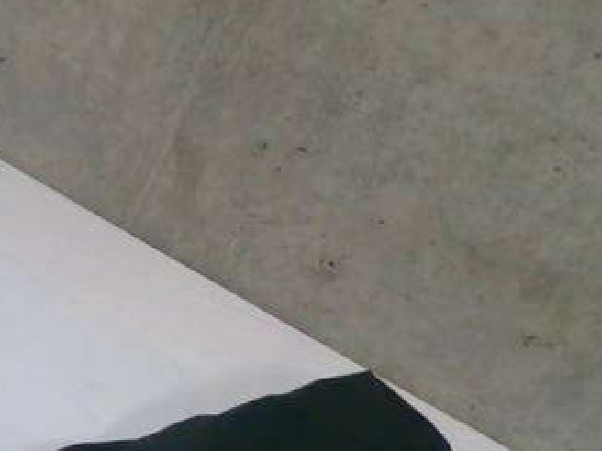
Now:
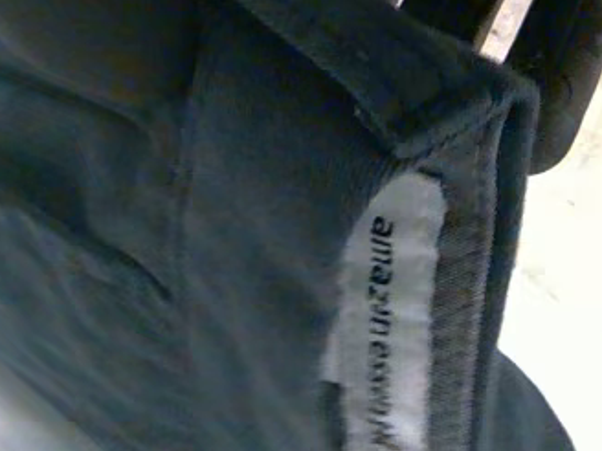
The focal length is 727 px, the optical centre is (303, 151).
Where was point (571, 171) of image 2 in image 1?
[403, 266]
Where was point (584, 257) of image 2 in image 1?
[433, 345]
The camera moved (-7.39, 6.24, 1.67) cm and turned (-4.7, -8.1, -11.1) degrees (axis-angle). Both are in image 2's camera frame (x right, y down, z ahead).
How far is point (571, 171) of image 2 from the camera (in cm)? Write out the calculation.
In image 1: (403, 266)
Lens distortion: small
With the camera's turn undone = (403, 266) rotated by (4.7, 8.1, 11.1) degrees = (489, 236)
Parallax in x = 489 - 571 = -82 px
Pixels from centre = 489 - 303 = 186 px
Depth = (focal length * move right - pixels from centre * move ahead) / parallax = (727 * (-7.39) - 186 * 1.67) / (-82) = (-5372.53 - 310.62) / (-82) = -5683.15 / (-82) = 69.3 cm
